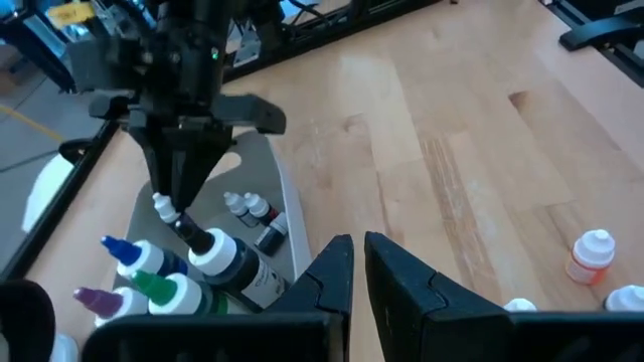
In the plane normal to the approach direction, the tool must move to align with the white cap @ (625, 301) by 0.14 m right and 0.05 m down.
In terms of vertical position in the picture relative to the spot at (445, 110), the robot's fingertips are further down.
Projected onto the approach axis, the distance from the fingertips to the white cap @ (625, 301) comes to 0.03 m.
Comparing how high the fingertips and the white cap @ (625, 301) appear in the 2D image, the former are higher.
